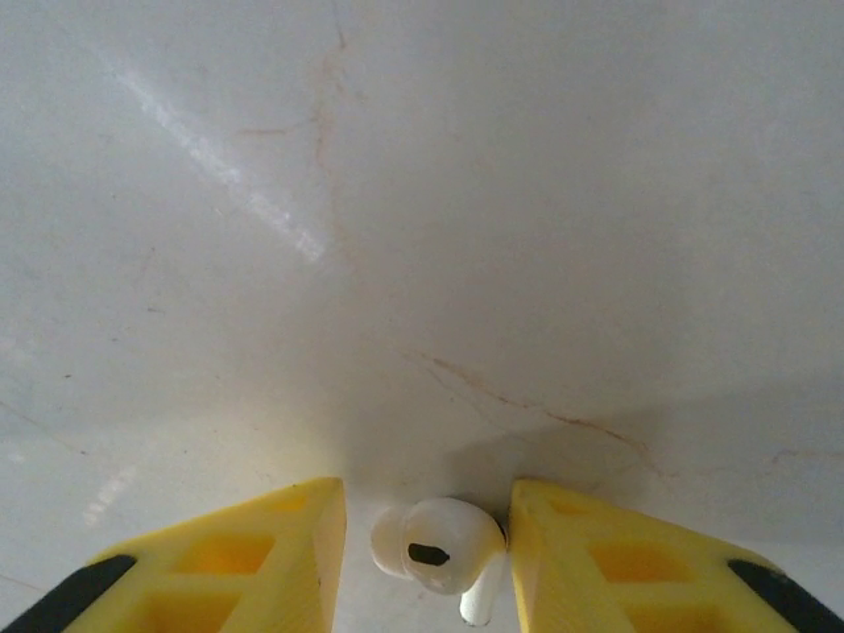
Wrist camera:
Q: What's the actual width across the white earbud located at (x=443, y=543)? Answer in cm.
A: Around 1.5 centimeters.
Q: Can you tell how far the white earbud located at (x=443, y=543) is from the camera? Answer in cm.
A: Around 8.4 centimeters.
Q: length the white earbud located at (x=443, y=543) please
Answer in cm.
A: Around 2.4 centimeters.
